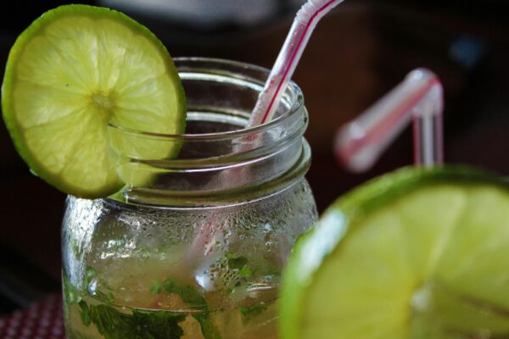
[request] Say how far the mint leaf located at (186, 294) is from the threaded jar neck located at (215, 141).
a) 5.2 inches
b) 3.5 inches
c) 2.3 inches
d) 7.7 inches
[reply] c
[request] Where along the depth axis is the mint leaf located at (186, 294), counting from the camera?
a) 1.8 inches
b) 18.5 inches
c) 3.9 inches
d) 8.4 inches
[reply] b
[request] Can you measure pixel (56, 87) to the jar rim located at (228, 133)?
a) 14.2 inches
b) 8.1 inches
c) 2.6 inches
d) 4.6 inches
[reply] c
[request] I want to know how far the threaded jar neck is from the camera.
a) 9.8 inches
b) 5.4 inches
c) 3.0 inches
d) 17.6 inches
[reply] d
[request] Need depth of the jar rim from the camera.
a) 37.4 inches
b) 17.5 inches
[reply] b
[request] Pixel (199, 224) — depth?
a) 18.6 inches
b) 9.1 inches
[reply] a
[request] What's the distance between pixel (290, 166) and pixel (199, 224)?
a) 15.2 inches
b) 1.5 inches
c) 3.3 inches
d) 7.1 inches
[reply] b
